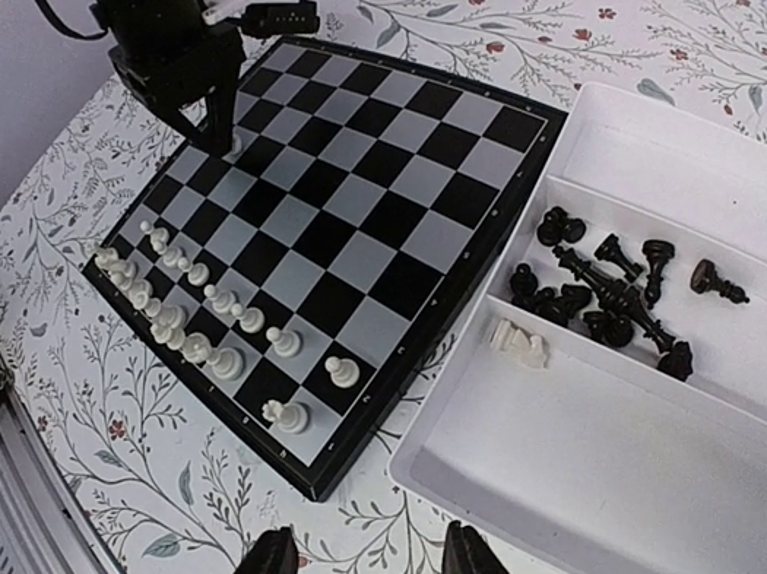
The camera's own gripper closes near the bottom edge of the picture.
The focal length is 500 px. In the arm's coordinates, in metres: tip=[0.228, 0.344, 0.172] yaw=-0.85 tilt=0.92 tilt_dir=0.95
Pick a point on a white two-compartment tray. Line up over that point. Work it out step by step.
White two-compartment tray: at (674, 494)
Spot straight below the gripper: (461, 527)
Gap right in the picture ≈ 0.112 m
Gap up in the picture ≈ 0.002 m
Picture right, in the arm's axes = (cos(yaw), sin(yaw)) = (cos(-0.85), sin(-0.85)) = (0.660, -0.751)
Picture up, in the arm's axes = (-sin(yaw), cos(yaw)) = (0.751, 0.660)
Move = gap right * picture right + gap up * picture up = 0.112 * (0.660, -0.751) + 0.002 * (0.751, 0.660) = (0.075, -0.083) m
Goal = tip + move = (0.228, 0.344) + (0.075, -0.083) = (0.303, 0.261) m
Length of the move = sqrt(0.075^2 + (-0.083)^2) = 0.112 m
Lined up already (within 0.02 m)? 0.112 >= 0.02, so no
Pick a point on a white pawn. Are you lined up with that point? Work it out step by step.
White pawn: at (344, 370)
Spot straight below the gripper: (461, 527)
Gap right in the picture ≈ -0.052 m
Gap up in the picture ≈ 0.084 m
Picture right, in the arm's axes = (cos(yaw), sin(yaw)) = (cos(-0.85), sin(-0.85)) = (0.660, -0.751)
Picture up, in the arm's axes = (-sin(yaw), cos(yaw)) = (0.751, 0.660)
Move = gap right * picture right + gap up * picture up = -0.052 * (0.660, -0.751) + 0.084 * (0.751, 0.660) = (0.029, 0.094) m
Goal = tip + move = (0.228, 0.344) + (0.029, 0.094) = (0.257, 0.438) m
Length of the move = sqrt(0.029^2 + 0.094^2) = 0.098 m
Lined up (within 0.02 m)? 0.098 >= 0.02, so no
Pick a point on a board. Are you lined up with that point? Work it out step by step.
Board: at (365, 206)
Spot straight below the gripper: (461, 527)
Gap right in the picture ≈ -0.039 m
Gap up in the picture ≈ 0.190 m
Picture right, in the arm's axes = (cos(yaw), sin(yaw)) = (cos(-0.85), sin(-0.85)) = (0.660, -0.751)
Picture up, in the arm's axes = (-sin(yaw), cos(yaw)) = (0.751, 0.660)
Move = gap right * picture right + gap up * picture up = -0.039 * (0.660, -0.751) + 0.190 * (0.751, 0.660) = (0.117, 0.155) m
Goal = tip + move = (0.228, 0.344) + (0.117, 0.155) = (0.345, 0.499) m
Length of the move = sqrt(0.117^2 + 0.155^2) = 0.194 m
Lined up (within 0.02 m)? 0.194 >= 0.02, so no
